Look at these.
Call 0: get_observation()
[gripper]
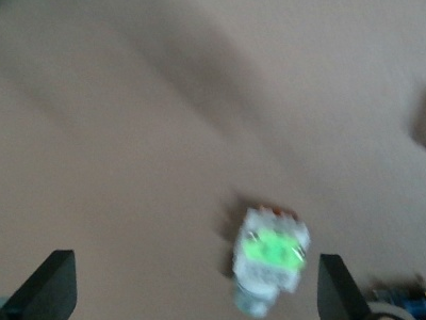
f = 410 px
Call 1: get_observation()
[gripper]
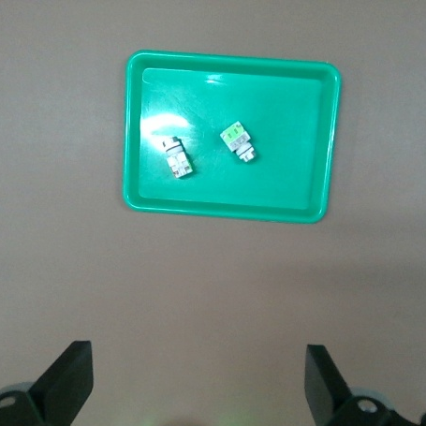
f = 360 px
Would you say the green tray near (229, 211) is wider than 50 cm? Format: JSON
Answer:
{"answer": false}
